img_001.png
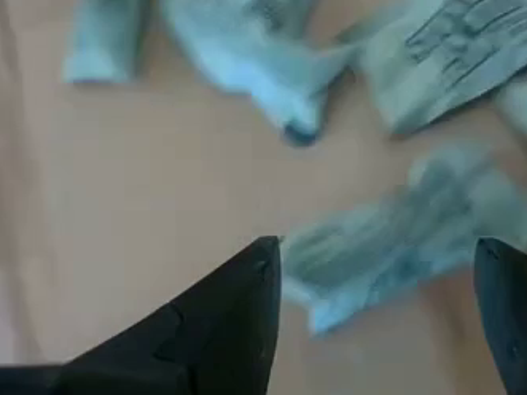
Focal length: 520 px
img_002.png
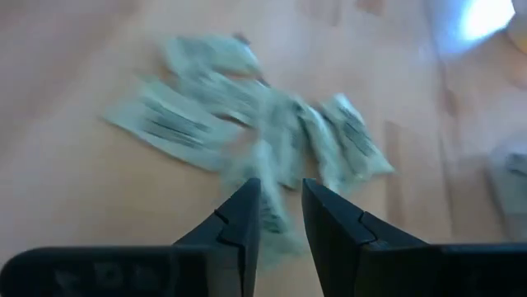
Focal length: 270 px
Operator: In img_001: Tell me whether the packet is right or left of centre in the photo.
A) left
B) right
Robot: B
